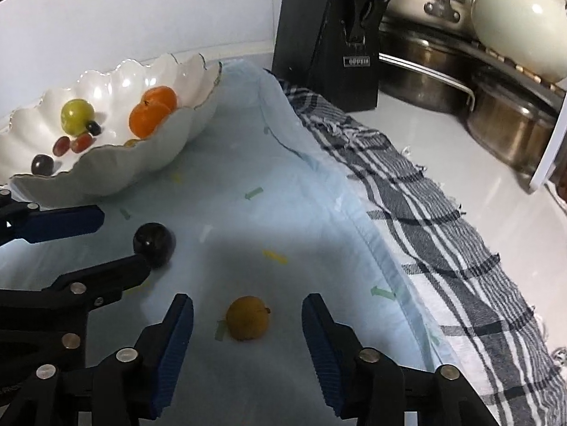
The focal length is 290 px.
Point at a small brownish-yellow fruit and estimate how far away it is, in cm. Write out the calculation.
Pixel: (247, 317)
Edge pixels: (225, 315), (268, 321)
Span in pixels = sqrt((268 - 225)^2 + (321 - 315)^2) = 43 px
Real span: about 2.2 cm
Distance from the camera = focal length * real span / span in pixels = 290 * 2.2 / 43 = 14.8 cm
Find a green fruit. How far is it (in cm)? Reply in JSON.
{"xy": [76, 111], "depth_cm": 29.1}
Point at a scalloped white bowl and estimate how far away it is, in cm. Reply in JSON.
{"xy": [102, 170], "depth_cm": 17.6}
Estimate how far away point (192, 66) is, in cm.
30.8
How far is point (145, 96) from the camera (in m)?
0.301
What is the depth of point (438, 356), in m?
0.114
